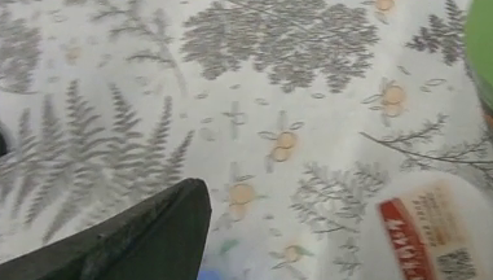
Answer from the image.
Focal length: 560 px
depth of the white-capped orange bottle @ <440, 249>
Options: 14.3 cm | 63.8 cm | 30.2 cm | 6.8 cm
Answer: 14.3 cm
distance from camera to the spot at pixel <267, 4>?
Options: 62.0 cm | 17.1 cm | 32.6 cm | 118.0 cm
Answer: 32.6 cm
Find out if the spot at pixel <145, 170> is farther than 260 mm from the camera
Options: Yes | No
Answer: Yes
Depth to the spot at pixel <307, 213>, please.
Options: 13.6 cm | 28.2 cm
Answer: 28.2 cm
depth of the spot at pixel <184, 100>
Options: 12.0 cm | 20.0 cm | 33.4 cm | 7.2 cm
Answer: 33.4 cm
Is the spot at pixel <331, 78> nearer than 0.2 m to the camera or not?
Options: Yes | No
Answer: No
